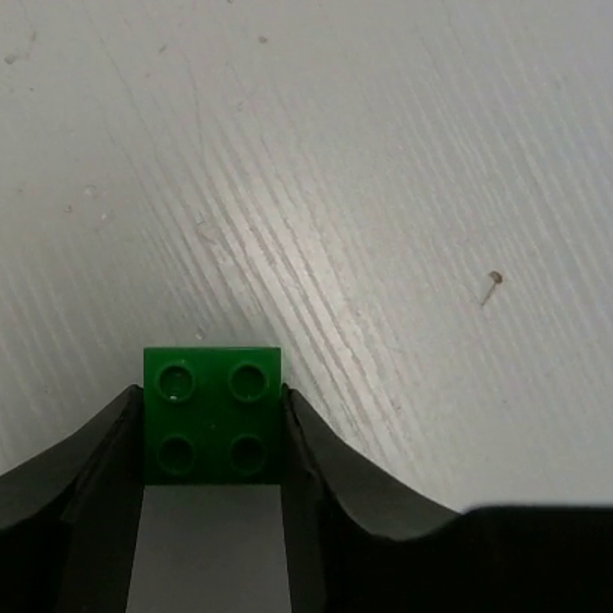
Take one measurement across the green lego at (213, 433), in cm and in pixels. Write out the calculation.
Actual size: about 3.1 cm
Opposite edges: (213, 349), (213, 483)
Size in pixels = 483 - 349 = 134 px
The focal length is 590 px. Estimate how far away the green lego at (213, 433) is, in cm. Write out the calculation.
Depth = focal length * actual size / size in pixels = 590 * 3.1 / 134 = 13.6 cm
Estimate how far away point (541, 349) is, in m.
0.152
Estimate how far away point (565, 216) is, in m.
0.153
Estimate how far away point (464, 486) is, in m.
0.151
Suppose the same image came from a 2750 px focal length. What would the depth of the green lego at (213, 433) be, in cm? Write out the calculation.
Depth = focal length * actual size / size in pixels = 2750 * 3.1 / 134 = 63.6 cm
